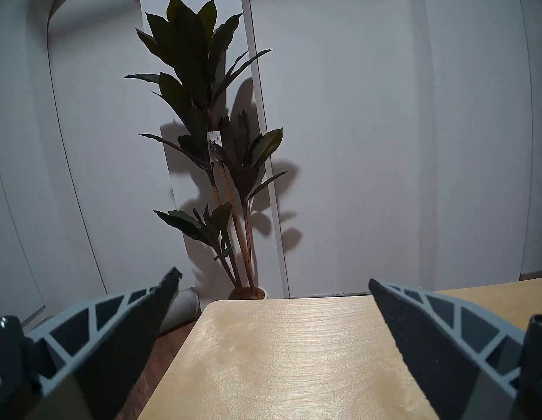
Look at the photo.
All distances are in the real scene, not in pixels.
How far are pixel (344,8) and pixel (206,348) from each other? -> ~1.54 m
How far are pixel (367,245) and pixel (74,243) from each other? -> ~1.81 m
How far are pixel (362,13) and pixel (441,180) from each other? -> ~0.90 m
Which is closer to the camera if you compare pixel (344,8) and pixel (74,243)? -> pixel (344,8)
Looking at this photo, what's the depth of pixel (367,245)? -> ~1.61 m
